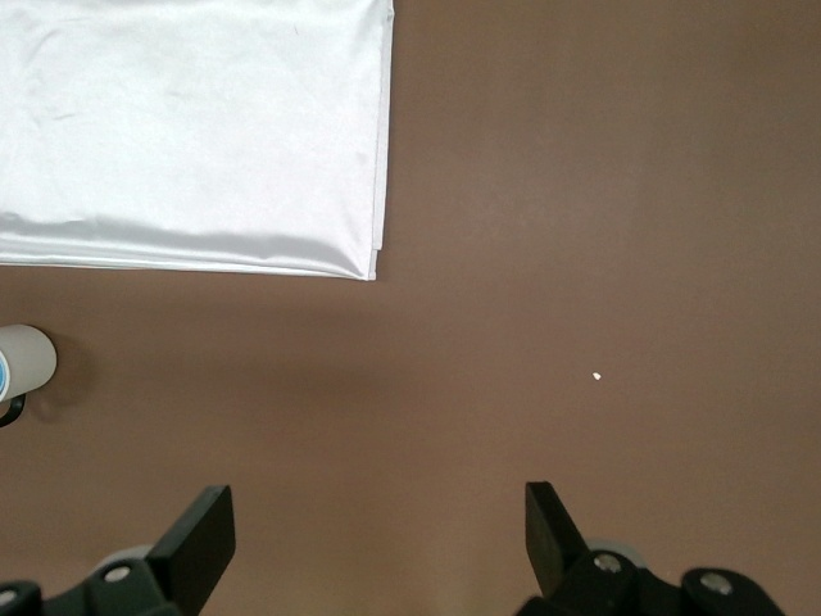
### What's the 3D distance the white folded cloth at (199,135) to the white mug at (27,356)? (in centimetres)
33.8

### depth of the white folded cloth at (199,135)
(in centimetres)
60.8

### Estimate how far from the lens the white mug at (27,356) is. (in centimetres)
59.2

